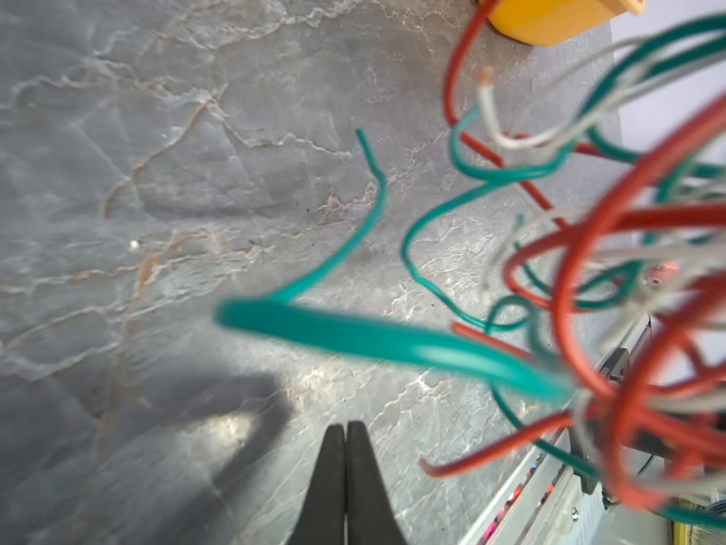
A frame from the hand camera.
Advance the TCP 10 cm along its approach direction: would it remain short of the yellow bin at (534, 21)?
Answer:
Yes.
Could you work out how far sideways the hand needs to shift to line up with the yellow bin?
Answer:
Right: 13.2 cm.
To get the yellow bin straight ahead of the gripper, up or down in its camera view?
Answer:
Up.
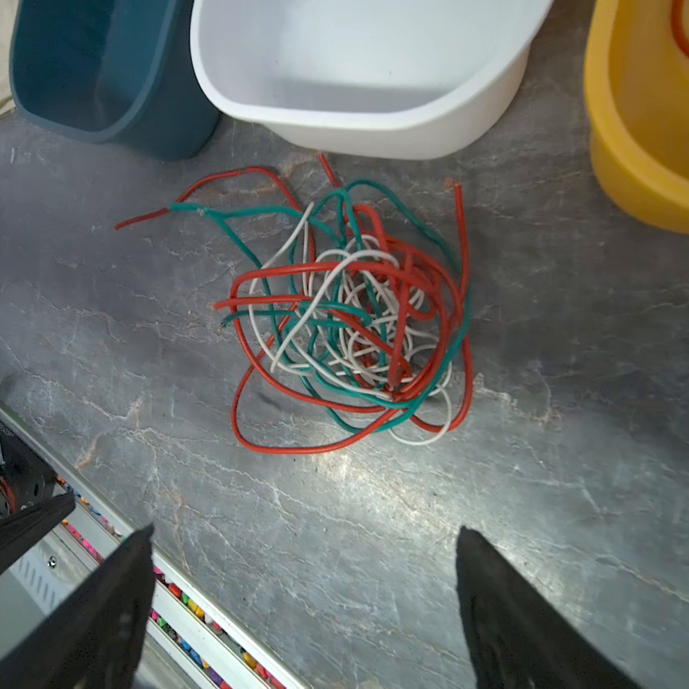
Advance the TCP 30 cm along its approach direction: would it remain short of the white tub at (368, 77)?
Answer:
No.
Could you work out how far sideways the hand needs to shift to line up with the white tub?
Answer:
Right: 3.9 cm.
To get the white tub straight ahead of the gripper, up or down in its camera view?
Answer:
Up.
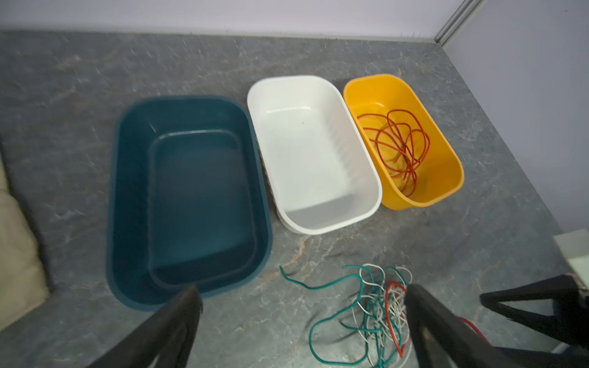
Advance the TCP 100 cm along its approach direction: would it remain short of the yellow bin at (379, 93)?
Answer:
No.
Could you work out how far sideways the hand needs to shift to line up with the white tub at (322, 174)?
Answer:
Right: 4.7 cm.
To get the yellow bin straight ahead of the gripper, up or down in its camera view?
Answer:
Up.
